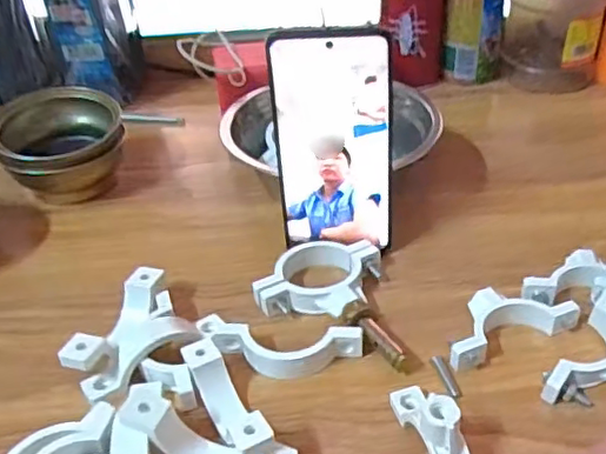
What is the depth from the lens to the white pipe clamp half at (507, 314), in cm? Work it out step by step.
Edges: (449, 359), (579, 306)
True span across the view ≈ 8.8 cm
Apparent span = √((579 - 449)² + (359 - 306)²) = 140 px
Focal length ≈ 660 px
Distance from the camera = focal length × true span / apparent span = 660 × 8.8 / 140 = 41.5 cm
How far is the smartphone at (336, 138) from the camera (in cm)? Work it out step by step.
Edges: (329, 28), (329, 241)
True span across the view ≈ 13.9 cm
Apparent span = 241 - 28 = 213 px
Distance from the camera = focal length × true span / apparent span = 660 × 13.9 / 213 = 43.1 cm
